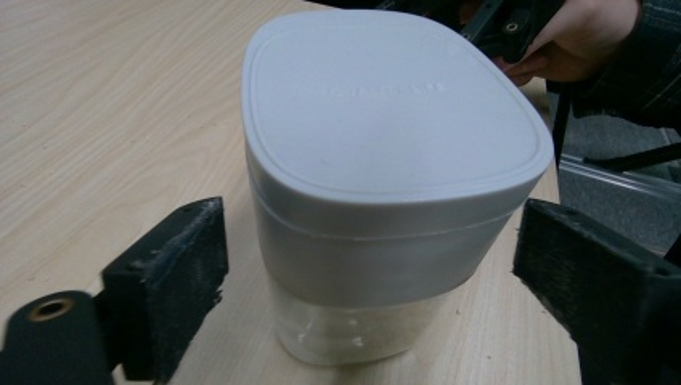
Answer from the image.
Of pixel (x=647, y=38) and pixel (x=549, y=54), pixel (x=549, y=54) is lower.
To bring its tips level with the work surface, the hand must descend seven centimetres.
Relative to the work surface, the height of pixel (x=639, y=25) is eight centimetres.
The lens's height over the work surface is sixteen centimetres.
